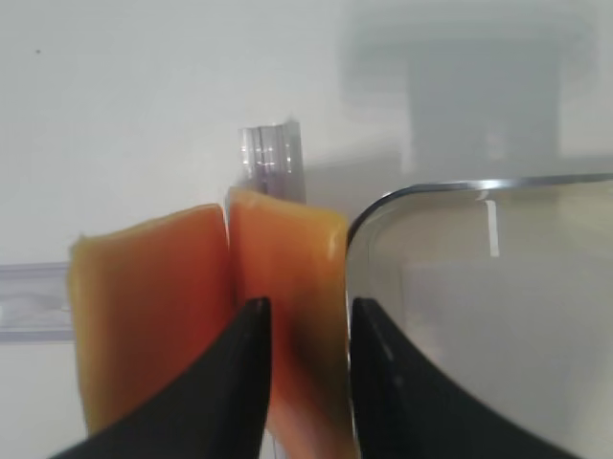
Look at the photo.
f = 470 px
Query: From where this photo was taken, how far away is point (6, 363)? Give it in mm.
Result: I'd say 212 mm.
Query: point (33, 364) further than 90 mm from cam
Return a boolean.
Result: True
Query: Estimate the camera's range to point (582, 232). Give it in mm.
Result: 171 mm, roughly.
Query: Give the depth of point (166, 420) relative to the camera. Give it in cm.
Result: Estimated at 7 cm.
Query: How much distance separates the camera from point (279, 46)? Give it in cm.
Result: Depth: 17 cm.
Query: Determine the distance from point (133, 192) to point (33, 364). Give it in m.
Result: About 0.09 m.
